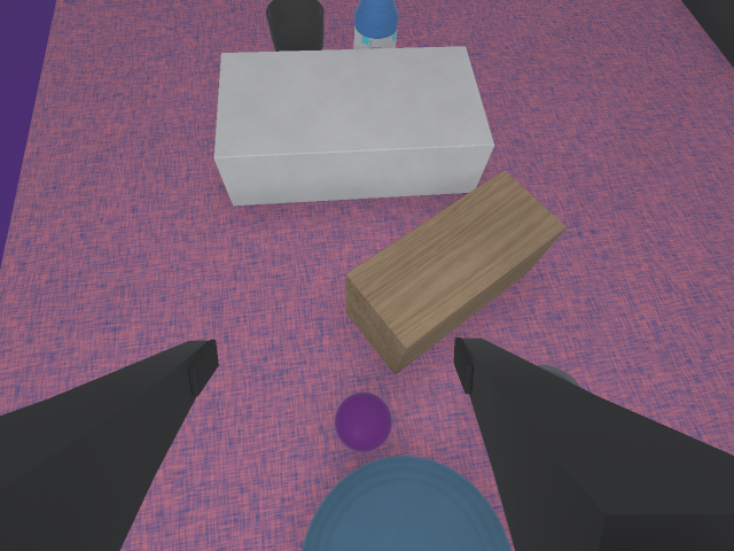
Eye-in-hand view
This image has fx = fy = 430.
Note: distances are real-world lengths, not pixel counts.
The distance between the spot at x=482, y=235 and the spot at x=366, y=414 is 16.7 cm.
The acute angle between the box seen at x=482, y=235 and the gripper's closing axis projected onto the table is 37°.
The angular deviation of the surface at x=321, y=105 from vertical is 90°.
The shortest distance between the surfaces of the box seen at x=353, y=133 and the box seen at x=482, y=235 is 3.7 cm.
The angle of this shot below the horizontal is 64°.
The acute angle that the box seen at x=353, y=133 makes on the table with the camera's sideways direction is 6°.
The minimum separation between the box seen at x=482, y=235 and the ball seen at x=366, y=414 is 2.8 cm.
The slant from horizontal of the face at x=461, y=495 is 36°.
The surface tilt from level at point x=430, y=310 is 0°.
